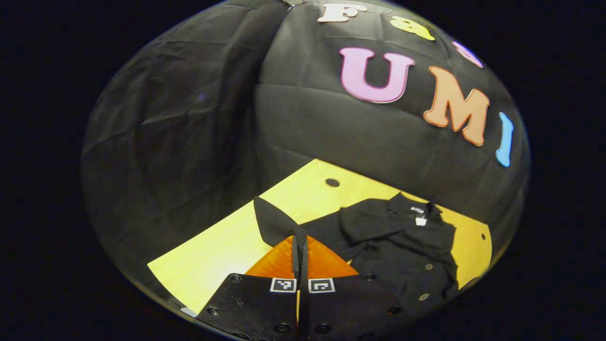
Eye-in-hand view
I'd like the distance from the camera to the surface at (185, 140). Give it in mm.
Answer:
406 millimeters, roughly.
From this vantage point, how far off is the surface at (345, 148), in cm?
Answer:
I'd estimate 61.5 centimeters.
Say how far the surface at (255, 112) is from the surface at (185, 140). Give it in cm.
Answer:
Just about 42.1 centimeters.
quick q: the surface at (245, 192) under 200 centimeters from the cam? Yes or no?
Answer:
Yes.
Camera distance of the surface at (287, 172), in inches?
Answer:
The depth is 31.5 inches.
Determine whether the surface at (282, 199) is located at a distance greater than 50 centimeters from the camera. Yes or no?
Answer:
No.
